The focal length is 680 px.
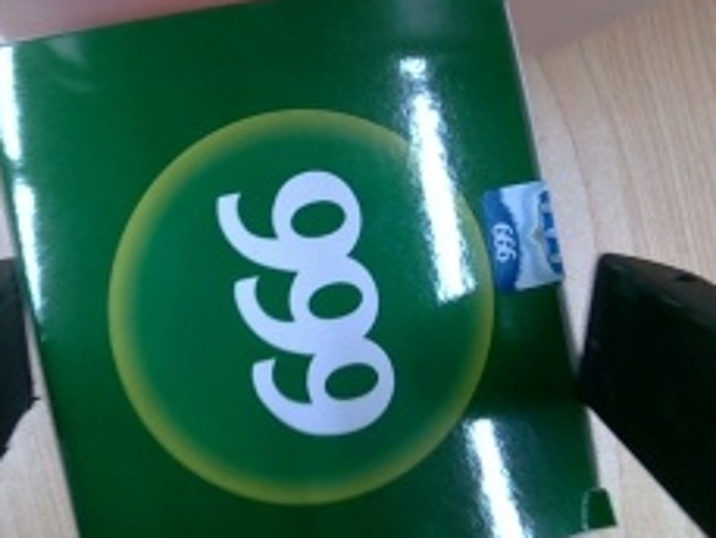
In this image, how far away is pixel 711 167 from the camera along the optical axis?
0.670 ft

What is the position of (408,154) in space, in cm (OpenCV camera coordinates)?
(0.6, -1.4, 8.7)

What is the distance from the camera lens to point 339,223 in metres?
0.085

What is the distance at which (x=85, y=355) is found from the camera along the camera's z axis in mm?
80

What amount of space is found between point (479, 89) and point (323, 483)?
0.054 metres

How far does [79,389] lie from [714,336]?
0.235 feet

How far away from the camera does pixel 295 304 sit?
0.084m

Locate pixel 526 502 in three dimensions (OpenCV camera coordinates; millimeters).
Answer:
(21, 30, 94)

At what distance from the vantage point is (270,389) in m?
0.084

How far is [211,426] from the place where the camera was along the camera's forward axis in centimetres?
8.3

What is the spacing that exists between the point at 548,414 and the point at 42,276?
68 millimetres

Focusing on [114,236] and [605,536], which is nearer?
[114,236]

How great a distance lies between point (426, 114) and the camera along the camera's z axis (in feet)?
0.288

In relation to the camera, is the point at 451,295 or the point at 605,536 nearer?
the point at 451,295

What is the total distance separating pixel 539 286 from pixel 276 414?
0.125 feet

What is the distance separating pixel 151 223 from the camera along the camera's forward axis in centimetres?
8.0

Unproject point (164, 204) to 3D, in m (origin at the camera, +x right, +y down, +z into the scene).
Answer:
(-0.024, -0.008, 0.081)

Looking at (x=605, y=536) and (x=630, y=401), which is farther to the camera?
(x=605, y=536)

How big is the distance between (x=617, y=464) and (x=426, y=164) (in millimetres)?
142

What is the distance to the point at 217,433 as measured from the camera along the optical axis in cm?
8.3
